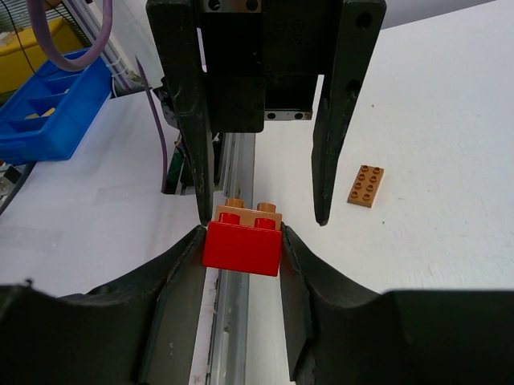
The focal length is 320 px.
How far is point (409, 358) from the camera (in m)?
0.031
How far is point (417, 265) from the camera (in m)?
0.354
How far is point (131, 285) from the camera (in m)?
0.077
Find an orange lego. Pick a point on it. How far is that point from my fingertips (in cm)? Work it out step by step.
Where the fingertips would meet: pixel (243, 232), depth ≈ 14.9 cm
Orange lego: pixel (368, 180), depth ≈ 43.3 cm
Ahead = object depth - fingertip depth = 43.3 - 14.9 = 28.4 cm
Right of the fingertips ≈ 15.9 cm
Down from the fingertips ≈ -4.0 cm
Straight-line distance = √(ahead² + right² + down²) = √(28.4² + 15.9² + (-4.0)²) = 32.8 cm
